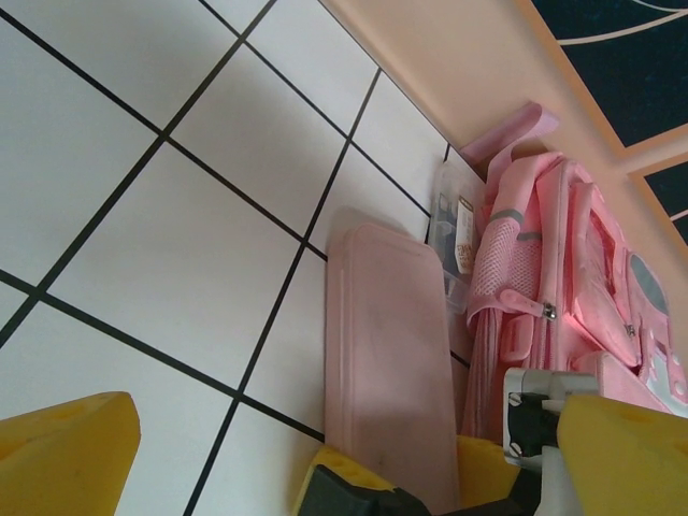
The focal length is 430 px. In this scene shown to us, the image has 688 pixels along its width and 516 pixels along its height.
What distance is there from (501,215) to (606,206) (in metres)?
0.152

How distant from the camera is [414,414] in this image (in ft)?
0.820

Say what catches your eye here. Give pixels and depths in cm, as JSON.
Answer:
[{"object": "pink case", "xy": [387, 355], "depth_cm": 25.1}]

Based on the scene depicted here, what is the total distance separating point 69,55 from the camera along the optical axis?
0.671 feet

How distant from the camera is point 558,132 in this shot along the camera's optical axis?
412mm

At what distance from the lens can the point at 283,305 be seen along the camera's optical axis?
9.66 inches

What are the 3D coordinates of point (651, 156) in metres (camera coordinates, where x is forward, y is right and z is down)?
(0.406, 0.299, -0.101)

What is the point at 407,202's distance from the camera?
0.347 meters

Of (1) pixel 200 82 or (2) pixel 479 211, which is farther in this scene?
(2) pixel 479 211

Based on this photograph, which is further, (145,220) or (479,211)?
(479,211)

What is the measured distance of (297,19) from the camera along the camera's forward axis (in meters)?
0.319

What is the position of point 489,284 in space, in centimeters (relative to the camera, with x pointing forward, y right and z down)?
(31.8, 11.1, 1.8)

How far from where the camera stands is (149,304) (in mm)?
198

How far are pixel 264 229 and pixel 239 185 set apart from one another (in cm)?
2.9

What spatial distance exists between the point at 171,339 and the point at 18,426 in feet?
0.424

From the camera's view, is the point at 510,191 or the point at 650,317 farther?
the point at 650,317

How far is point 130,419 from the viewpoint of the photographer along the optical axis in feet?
0.301

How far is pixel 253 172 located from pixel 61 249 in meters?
0.112
